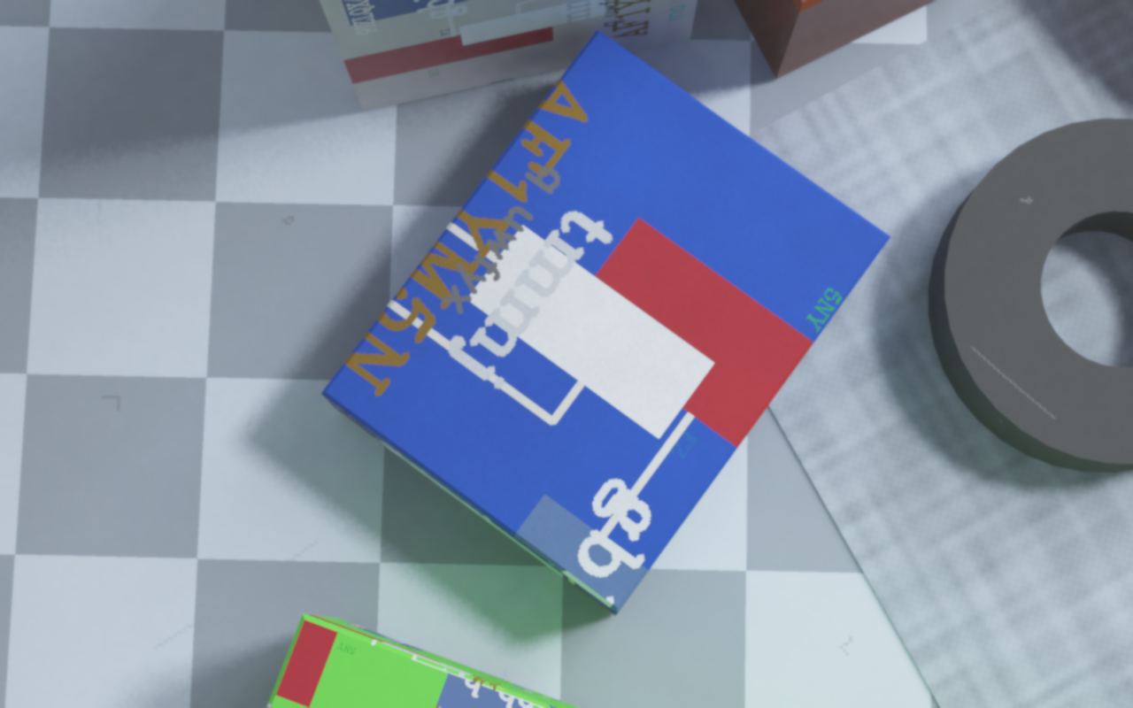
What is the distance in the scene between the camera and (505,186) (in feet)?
1.260

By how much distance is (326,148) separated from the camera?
41.6 cm

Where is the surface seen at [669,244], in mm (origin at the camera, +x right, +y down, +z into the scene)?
(20, -22, 382)

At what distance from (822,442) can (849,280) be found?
41 mm

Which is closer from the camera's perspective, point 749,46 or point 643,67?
point 643,67

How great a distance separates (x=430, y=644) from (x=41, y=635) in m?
0.081

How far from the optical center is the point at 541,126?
1.266ft

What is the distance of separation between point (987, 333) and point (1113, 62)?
73 millimetres

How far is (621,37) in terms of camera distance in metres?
0.406

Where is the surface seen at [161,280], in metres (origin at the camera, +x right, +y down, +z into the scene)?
(-0.086, -0.016, 0.412)

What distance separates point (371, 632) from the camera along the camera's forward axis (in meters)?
0.386

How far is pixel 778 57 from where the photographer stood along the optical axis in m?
0.406

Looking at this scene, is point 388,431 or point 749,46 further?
point 749,46

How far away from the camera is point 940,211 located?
1.354 ft

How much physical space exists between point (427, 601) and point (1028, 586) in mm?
124

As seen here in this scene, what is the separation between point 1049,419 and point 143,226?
0.632 ft

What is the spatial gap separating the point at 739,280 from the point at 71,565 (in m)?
0.150

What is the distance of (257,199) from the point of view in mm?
415

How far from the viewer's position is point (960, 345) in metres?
0.389

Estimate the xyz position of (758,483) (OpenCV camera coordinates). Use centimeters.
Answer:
(4.0, 2.7, 40.5)
